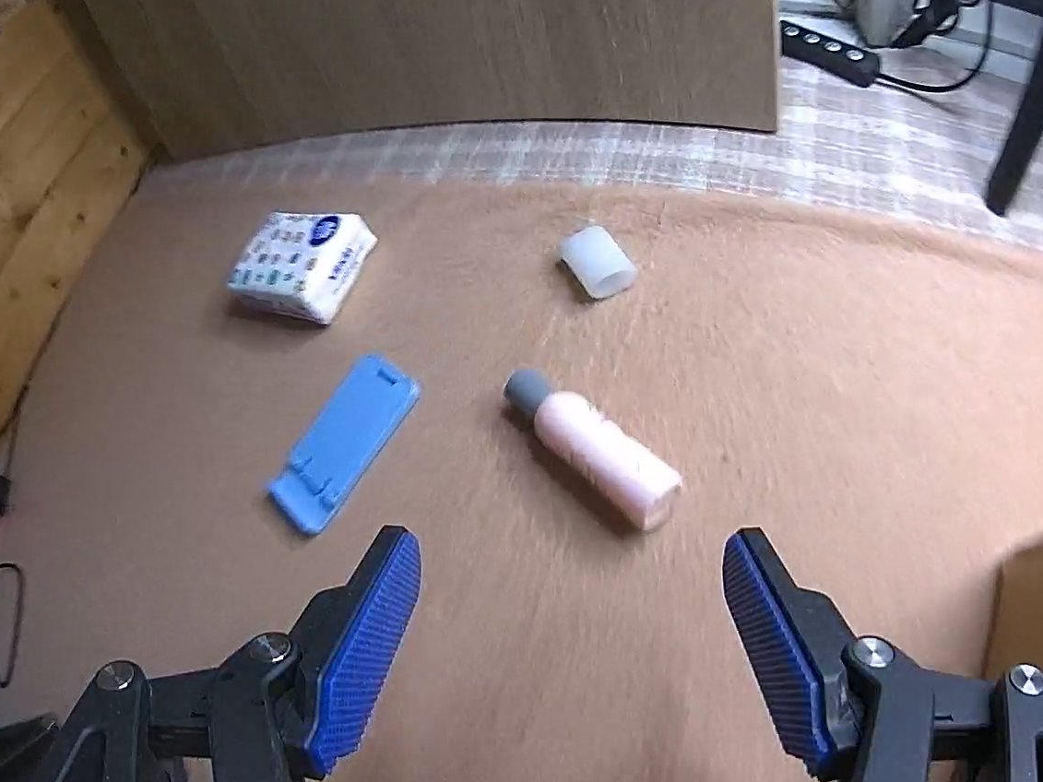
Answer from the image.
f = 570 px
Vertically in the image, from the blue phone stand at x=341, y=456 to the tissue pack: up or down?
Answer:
up
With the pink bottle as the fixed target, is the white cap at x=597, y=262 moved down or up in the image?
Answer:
down
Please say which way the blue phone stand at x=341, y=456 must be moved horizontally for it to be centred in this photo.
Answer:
right
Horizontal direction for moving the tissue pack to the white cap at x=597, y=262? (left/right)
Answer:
right
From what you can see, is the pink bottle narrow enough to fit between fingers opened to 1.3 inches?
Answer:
yes
